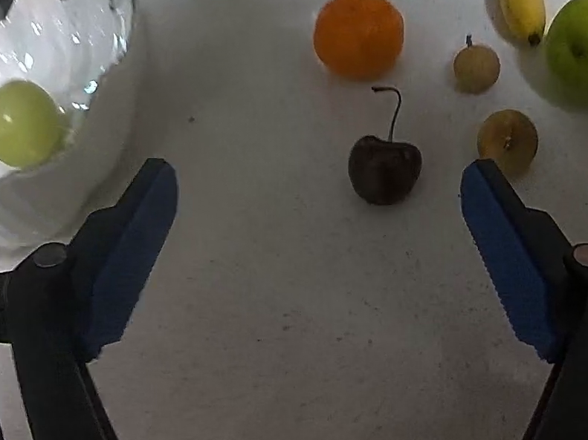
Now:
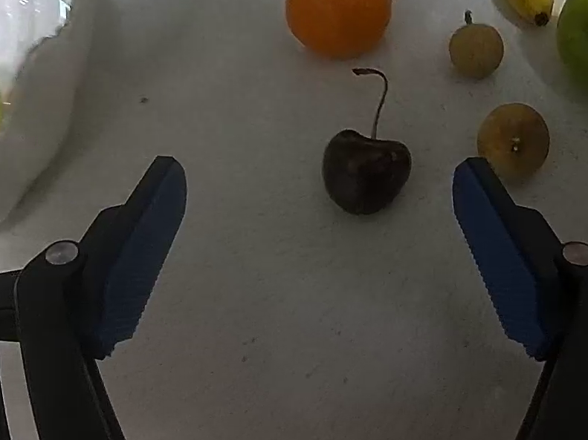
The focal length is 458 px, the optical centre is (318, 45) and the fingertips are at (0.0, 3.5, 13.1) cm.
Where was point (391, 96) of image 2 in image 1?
[404, 108]
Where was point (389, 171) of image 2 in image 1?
[403, 167]
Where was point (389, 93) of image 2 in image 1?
[403, 106]
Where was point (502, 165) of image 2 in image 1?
[497, 160]
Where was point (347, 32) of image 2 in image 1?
[366, 56]
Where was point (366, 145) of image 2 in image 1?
[384, 147]
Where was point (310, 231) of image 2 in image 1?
[337, 221]
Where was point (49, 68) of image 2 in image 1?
[115, 91]
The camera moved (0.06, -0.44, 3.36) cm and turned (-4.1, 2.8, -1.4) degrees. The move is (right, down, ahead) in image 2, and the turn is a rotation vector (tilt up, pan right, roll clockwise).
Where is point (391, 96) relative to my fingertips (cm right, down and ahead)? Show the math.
Match in image 1: (404, 108)
Lens distortion: too large to triangulate
Depth by eye ≈ 18.4 cm
Right of the camera = (x − centre x) × depth / focal length = (391 − 318) × 18.4 / 458 = 2.9 cm
Down from the camera = (y − centre y) × depth / focal length = (96 − 45) × 18.4 / 458 = 2.0 cm
Offset = (right, down, depth) − fingertips = (2.9, 2.0, 18.4) − (0.0, 3.5, 13.1) = (2.9, -1.5, 5.3) cm
Is that point where the fingertips would close? no
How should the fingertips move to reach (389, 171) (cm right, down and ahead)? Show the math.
Match in image 1: (403, 167)
Lens distortion: small
With the camera's turn undone = (403, 167) rotated by (4.1, -2.8, 1.4) degrees = (376, 133)
Parallax in y = 133 − 171 = -38 px
Pixels from centre = 133 − 45 = 88 px
Depth = (focal length × move down − pixels from centre × move ahead) / parallax = (458 × (-0.44) − 88 × 3.36) / (-38) = (-201.52 − 295.68) / (-38) = -497.2 / (-38) = 13.1 cm
Right of the camera = (x − centre x) × depth / focal length = (389 − 318) × 13.1 / 458 = 2.0 cm
Down from the camera = (y − centre y) × depth / focal length = (171 − 45) × 13.1 / 458 = 3.6 cm
Offset = (right, down, depth) − fingertips = (2.0, 3.6, 13.1) − (0.0, 3.5, 13.1) = (2.0, 0.1, 0.0) cm
Is that point where the fingertips would close? maybe
